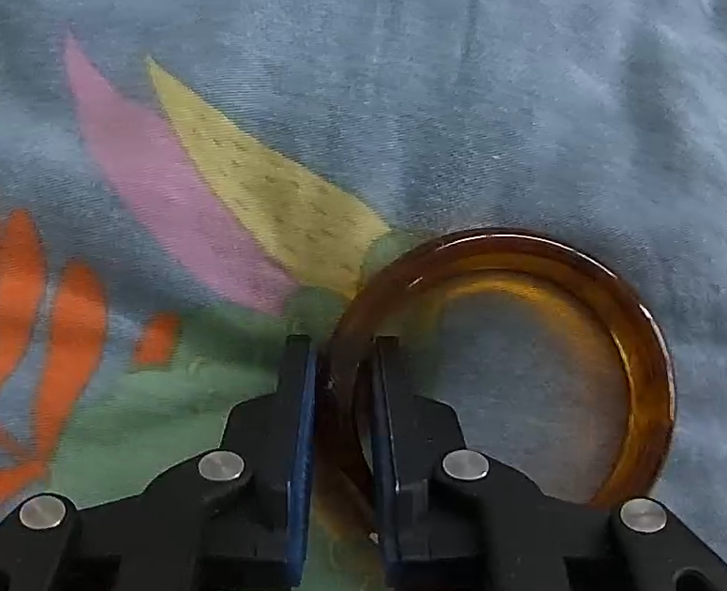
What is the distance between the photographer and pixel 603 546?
69mm

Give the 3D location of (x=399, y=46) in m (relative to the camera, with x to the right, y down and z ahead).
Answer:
(0.009, -0.061, 0.133)

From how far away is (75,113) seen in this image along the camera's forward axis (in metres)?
0.119

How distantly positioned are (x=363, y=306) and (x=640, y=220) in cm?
7.3

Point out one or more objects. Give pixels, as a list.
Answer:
- amber bangle [638,371]

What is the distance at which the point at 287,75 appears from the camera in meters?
0.127

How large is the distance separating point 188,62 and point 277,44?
22 millimetres

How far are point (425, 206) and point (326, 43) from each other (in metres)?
0.048

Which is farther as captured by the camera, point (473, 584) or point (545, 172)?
point (545, 172)

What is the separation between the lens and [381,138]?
0.126 meters

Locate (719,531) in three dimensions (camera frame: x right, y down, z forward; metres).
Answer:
(0.086, 0.061, 0.113)

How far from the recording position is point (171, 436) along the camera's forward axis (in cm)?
10.5

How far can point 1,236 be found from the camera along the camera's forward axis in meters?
0.109

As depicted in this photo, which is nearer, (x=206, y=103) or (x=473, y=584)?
(x=473, y=584)

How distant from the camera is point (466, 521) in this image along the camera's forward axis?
0.077m

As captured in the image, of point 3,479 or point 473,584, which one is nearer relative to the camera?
point 473,584

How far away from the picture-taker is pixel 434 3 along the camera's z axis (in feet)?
0.456

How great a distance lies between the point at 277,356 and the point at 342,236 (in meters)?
0.028
